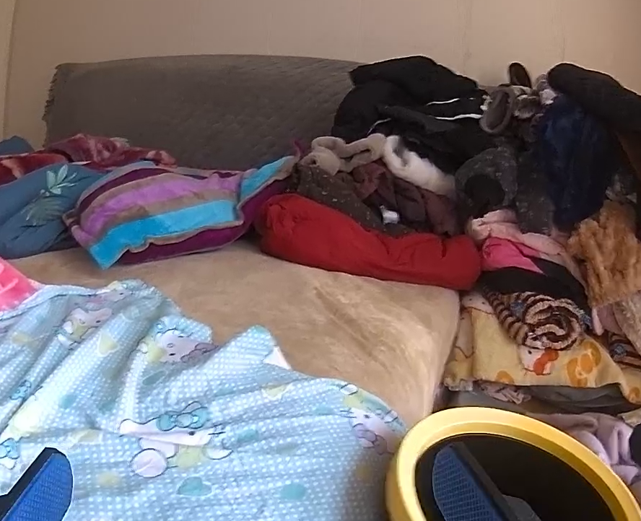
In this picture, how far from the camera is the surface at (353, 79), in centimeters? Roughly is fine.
128 centimetres.
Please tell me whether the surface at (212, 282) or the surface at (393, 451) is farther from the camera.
The surface at (212, 282).
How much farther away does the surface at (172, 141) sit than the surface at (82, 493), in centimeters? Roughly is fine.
150 centimetres.
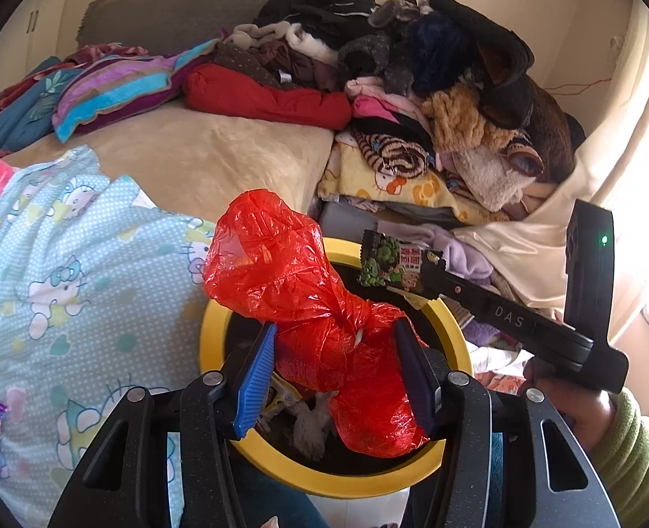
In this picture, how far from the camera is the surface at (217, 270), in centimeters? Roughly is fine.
13 centimetres.
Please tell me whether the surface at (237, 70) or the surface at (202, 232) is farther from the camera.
The surface at (237, 70).
